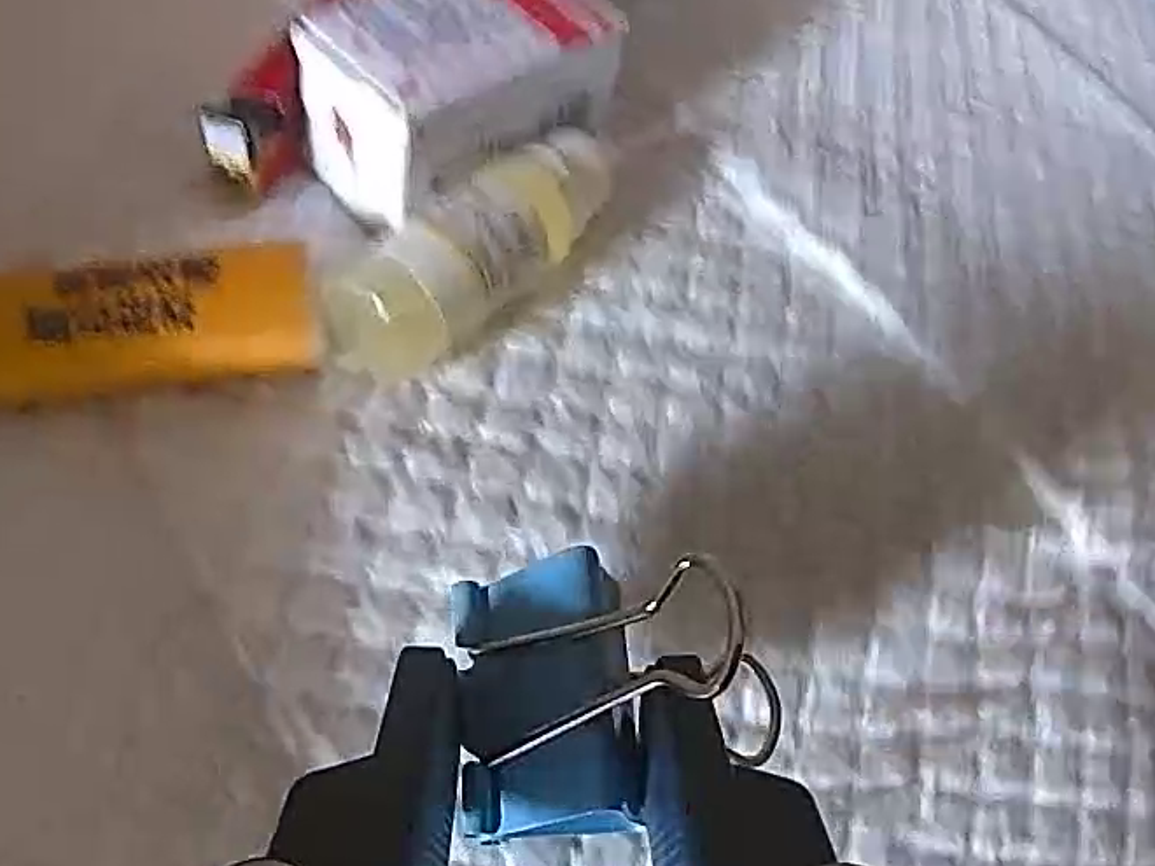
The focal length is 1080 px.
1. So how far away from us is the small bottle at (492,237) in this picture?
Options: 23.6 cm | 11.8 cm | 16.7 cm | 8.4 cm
16.7 cm
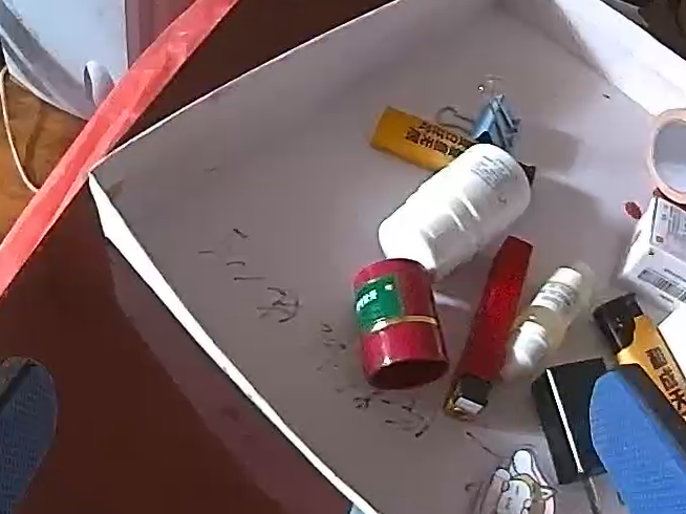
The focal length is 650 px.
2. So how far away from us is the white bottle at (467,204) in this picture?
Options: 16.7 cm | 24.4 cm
24.4 cm
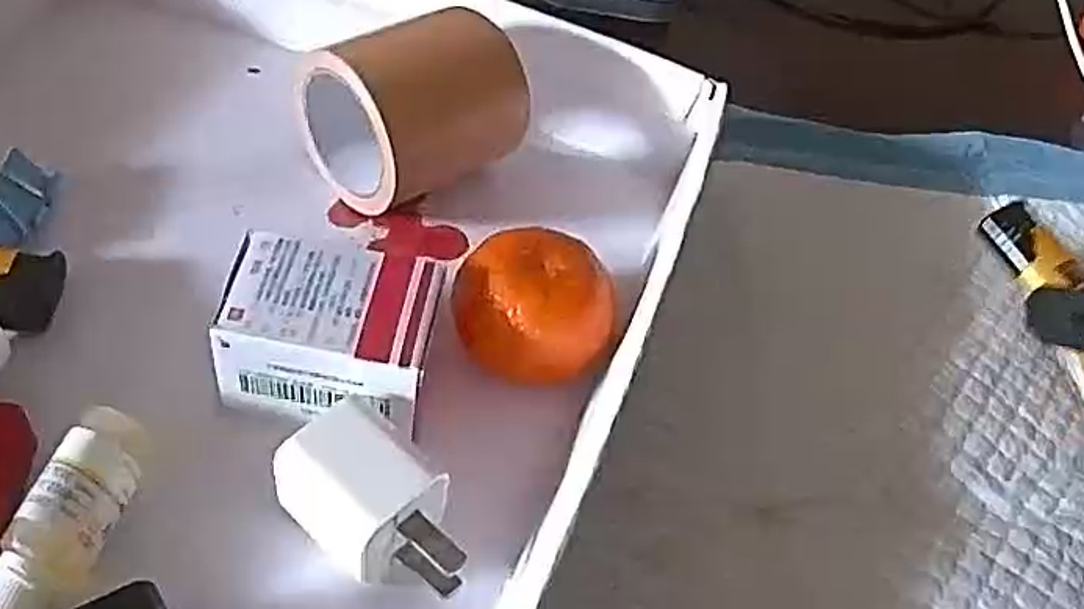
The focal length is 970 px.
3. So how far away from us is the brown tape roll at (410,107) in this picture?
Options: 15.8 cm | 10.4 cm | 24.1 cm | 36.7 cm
24.1 cm
